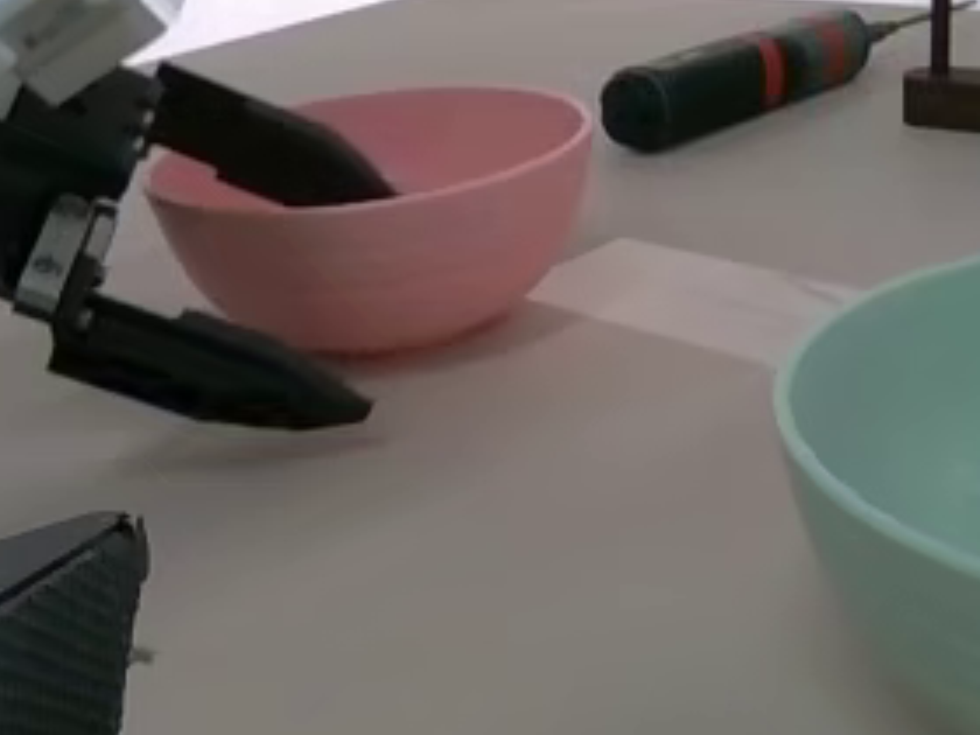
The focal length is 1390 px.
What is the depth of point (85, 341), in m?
0.323
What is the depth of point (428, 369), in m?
0.383
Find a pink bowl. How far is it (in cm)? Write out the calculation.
Location: (449, 278)
Opposite edges: (173, 249), (583, 198)
Span in pixels = sqrt((583 - 173)^2 + (249 - 198)^2) = 413 px
Actual span ≈ 11.3 cm
Depth = focal length * actual span / span in pixels = 1390 * 11.3 / 413 = 38.0 cm
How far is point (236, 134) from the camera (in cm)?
36.8
